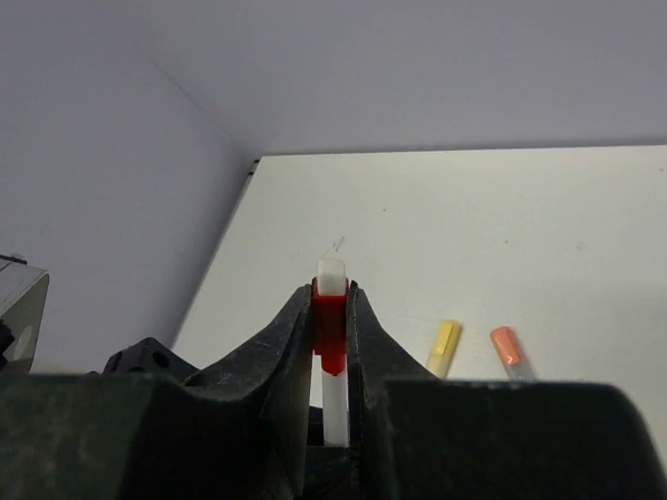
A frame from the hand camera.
- how far between the spot at pixel (552, 164) and the spot at pixel (37, 36)
Use cm.
- 70.0 cm
- Find out if the spot at pixel (552, 164) is farther than 100 cm from the camera
- no
- Which sits in front relative to the camera, the spot at pixel (177, 221) or the spot at pixel (37, 36)?
- the spot at pixel (37, 36)
- Estimate depth: the spot at pixel (631, 211). Use cm.
- 48.7 cm
- I need to know which of the spot at pixel (235, 332) and the spot at pixel (625, 174) is farther from the camera.
- the spot at pixel (235, 332)
